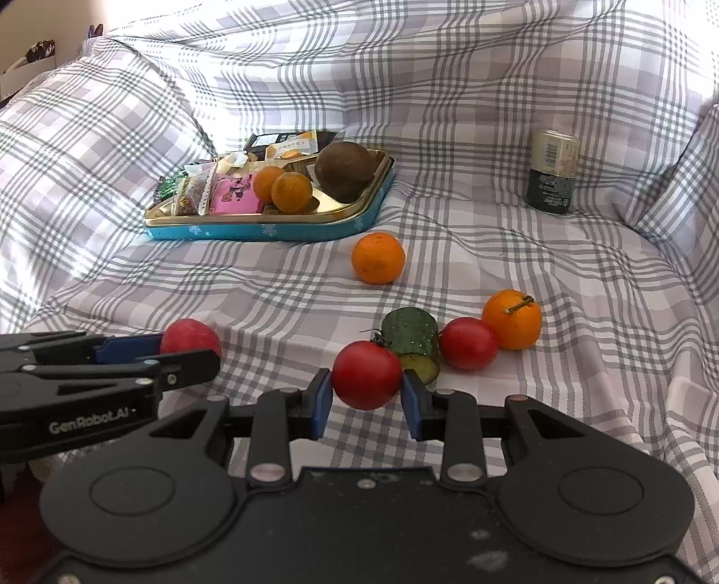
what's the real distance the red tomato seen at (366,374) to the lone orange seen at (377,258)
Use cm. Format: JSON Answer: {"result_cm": 13.3}
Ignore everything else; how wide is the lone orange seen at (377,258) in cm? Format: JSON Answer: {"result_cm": 4.2}
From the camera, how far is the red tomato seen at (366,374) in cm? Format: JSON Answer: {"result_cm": 13.3}
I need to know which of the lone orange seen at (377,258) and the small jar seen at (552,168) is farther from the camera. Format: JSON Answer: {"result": "small jar"}
